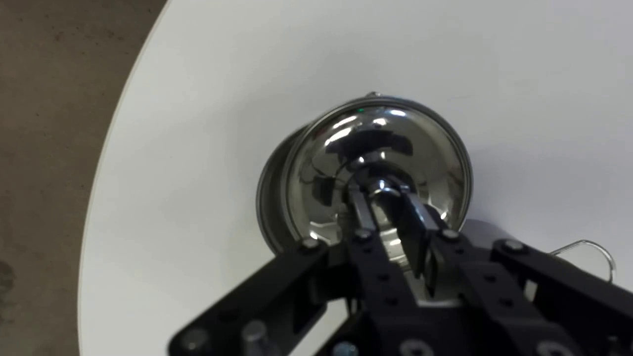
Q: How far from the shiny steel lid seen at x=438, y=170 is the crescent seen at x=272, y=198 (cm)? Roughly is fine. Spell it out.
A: nine centimetres
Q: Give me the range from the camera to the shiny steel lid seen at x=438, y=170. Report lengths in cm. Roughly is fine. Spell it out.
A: eighteen centimetres
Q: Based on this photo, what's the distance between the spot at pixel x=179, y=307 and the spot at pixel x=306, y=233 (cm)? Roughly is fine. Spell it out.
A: fourteen centimetres
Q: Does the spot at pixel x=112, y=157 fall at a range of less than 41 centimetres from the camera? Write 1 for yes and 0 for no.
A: 1
